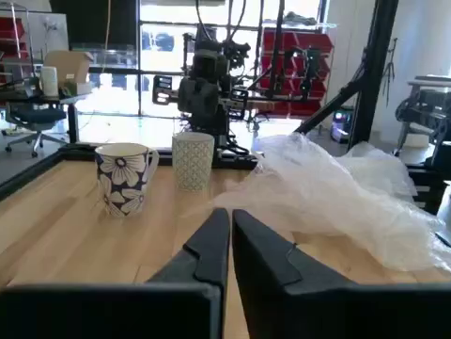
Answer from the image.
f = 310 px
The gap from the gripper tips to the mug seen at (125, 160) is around 0.330 metres.
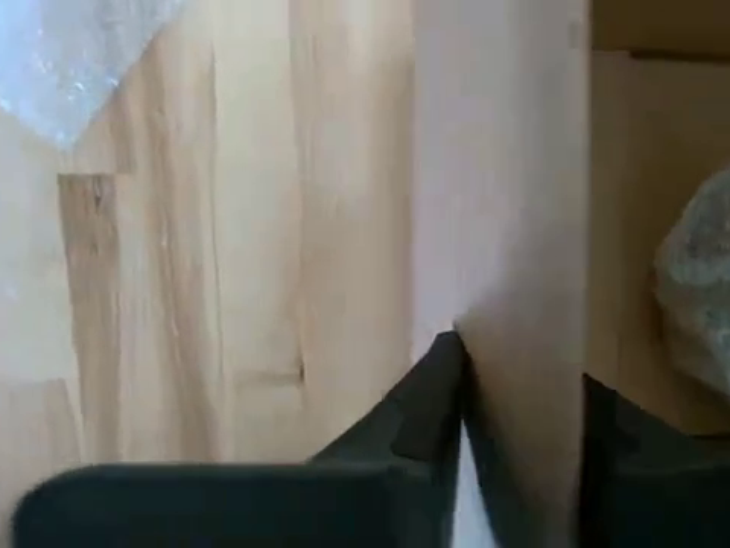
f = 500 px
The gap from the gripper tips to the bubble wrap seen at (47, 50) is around 0.306 metres.
